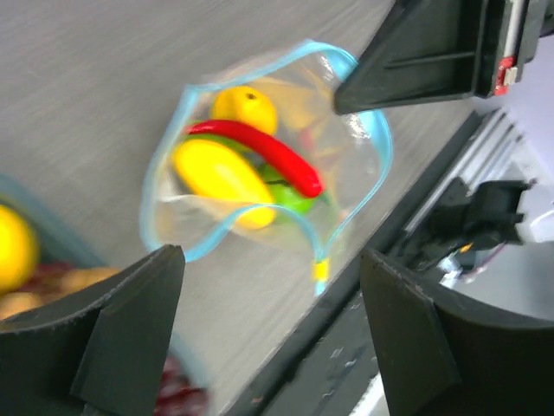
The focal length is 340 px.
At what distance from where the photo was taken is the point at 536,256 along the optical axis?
647 mm

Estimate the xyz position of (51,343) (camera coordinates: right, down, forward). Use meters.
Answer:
(-0.040, 0.024, 0.060)

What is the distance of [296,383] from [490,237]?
1.066ft

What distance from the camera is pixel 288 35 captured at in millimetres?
511

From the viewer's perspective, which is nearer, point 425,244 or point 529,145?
point 425,244

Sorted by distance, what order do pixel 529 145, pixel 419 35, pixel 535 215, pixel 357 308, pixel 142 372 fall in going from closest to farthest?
pixel 142 372 < pixel 419 35 < pixel 535 215 < pixel 357 308 < pixel 529 145

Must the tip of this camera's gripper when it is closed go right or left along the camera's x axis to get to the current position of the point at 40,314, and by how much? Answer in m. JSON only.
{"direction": "left", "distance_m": 0.048}

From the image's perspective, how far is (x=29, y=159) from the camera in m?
0.37

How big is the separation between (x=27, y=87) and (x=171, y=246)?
1.209 ft

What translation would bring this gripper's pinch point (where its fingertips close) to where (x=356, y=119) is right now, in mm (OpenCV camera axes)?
(54, -77, 72)

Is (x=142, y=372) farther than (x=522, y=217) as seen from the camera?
No

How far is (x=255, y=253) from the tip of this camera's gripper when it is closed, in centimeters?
30.2

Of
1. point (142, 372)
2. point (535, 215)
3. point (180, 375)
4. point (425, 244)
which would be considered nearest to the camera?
point (142, 372)

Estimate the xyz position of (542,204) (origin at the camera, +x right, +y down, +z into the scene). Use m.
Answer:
(0.328, -0.006, 0.417)

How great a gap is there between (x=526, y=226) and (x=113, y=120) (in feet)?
1.72

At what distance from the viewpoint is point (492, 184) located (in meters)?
0.47

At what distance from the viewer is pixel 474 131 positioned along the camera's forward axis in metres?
0.64

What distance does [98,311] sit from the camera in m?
0.08

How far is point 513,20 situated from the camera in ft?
0.57

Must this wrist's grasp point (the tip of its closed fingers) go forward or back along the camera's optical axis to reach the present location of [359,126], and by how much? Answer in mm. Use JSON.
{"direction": "forward", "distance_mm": 75}

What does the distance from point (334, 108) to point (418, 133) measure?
43.2 cm

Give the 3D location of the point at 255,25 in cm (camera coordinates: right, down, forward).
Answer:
(-3.2, -26.9, 49.2)

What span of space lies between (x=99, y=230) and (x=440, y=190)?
1.707 feet

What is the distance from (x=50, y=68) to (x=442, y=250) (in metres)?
0.60

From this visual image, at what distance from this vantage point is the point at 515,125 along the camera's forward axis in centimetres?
67.6

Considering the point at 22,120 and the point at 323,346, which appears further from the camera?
the point at 323,346

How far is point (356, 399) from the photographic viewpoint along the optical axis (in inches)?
18.44
